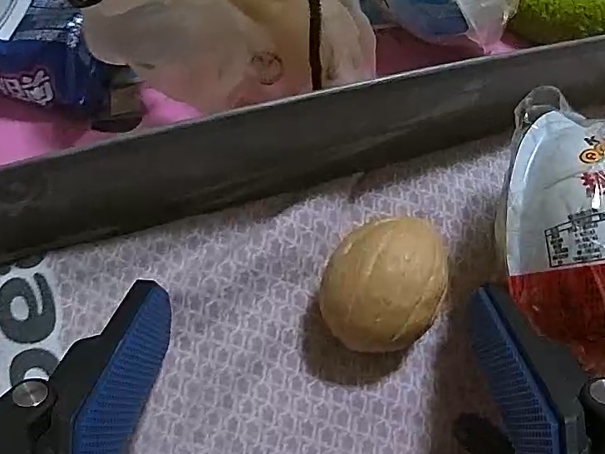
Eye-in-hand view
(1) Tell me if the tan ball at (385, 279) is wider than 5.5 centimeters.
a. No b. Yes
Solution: a.
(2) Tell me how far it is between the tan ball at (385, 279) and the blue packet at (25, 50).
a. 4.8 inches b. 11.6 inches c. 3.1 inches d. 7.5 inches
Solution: a.
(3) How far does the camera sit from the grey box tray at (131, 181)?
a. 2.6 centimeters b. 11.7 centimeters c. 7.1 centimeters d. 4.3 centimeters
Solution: b.
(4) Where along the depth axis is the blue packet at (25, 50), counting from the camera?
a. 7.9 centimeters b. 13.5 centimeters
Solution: b.
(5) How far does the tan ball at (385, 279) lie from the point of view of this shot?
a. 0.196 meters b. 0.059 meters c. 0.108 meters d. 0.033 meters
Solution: c.
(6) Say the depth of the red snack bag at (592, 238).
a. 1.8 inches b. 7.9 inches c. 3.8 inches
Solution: c.
